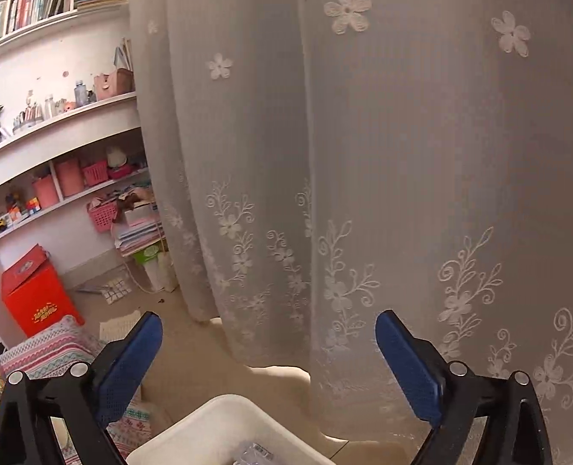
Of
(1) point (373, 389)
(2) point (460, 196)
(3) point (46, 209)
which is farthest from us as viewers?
(3) point (46, 209)

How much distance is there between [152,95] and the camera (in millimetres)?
483

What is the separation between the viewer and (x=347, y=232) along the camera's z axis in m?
0.22

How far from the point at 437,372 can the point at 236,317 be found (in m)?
0.50

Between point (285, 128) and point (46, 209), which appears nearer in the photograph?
point (285, 128)

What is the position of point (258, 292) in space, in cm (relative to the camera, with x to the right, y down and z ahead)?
(-5.1, 11.2, 48.2)

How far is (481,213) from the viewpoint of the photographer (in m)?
0.17

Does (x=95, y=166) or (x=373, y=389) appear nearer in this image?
(x=373, y=389)

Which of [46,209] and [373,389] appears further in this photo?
[46,209]

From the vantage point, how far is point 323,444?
16.76 inches

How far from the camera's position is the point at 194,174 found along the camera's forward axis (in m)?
0.40

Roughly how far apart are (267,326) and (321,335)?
0.773 ft

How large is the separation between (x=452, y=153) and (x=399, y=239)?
0.08m

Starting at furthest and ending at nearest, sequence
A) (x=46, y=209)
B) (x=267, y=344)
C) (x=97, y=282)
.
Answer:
(x=97, y=282), (x=46, y=209), (x=267, y=344)

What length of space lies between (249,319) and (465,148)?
1.577ft

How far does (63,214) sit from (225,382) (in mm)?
1042

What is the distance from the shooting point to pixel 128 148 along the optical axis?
0.90m

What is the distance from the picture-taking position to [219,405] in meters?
0.31

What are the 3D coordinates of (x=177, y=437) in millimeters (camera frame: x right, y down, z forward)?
(-148, 287, 262)

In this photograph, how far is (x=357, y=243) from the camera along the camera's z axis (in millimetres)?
217

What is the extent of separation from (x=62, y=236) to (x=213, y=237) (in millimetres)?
1044

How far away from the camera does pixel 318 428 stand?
0.44 m

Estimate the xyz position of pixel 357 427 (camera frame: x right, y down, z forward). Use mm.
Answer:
(131, 338, 355)
